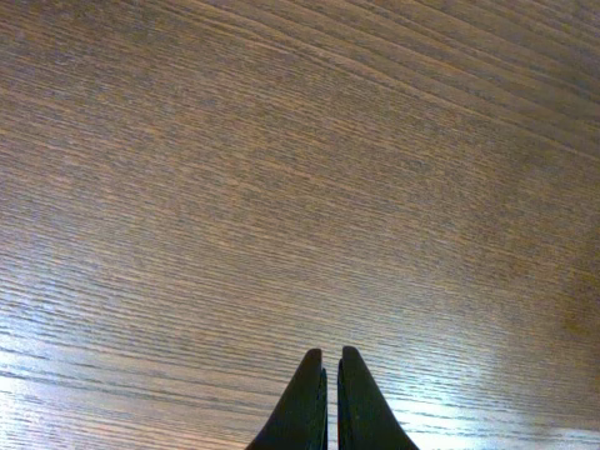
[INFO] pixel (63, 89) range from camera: 0.164 metres
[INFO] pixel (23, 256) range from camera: 0.177 metres
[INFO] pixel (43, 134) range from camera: 0.167 metres
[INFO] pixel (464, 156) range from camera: 0.173 metres
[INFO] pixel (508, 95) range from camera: 0.168 metres
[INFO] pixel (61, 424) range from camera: 0.192 metres
